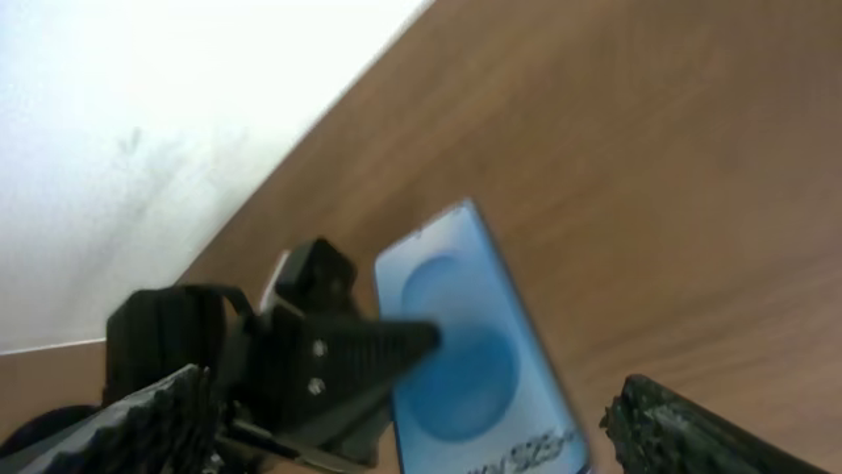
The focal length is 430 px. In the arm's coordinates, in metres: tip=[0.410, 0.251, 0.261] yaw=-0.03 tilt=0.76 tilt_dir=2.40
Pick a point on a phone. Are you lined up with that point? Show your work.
Phone: pixel (483, 415)
Going straight down, the gripper lands at: (634, 296)
Gap right in the picture ~ -0.019 m
Gap up in the picture ~ -0.031 m
Picture right, in the arm's axes = (cos(yaw), sin(yaw)) = (cos(-0.03), sin(-0.03)) = (1.000, -0.030)
Picture up, in the arm's axes = (-sin(yaw), cos(yaw)) = (0.030, 1.000)
Move = gap right * picture right + gap up * picture up = -0.019 * (1.000, -0.030) + (-0.031) * (0.030, 1.000) = (-0.020, -0.030) m
Goal = tip + move = (0.410, 0.251) + (-0.020, -0.030) = (0.390, 0.221) m
Distance to move = sqrt((-0.020)**2 + (-0.030)**2) = 0.036 m
Lined up (within 0.02 m)? 0.036 >= 0.02, so no
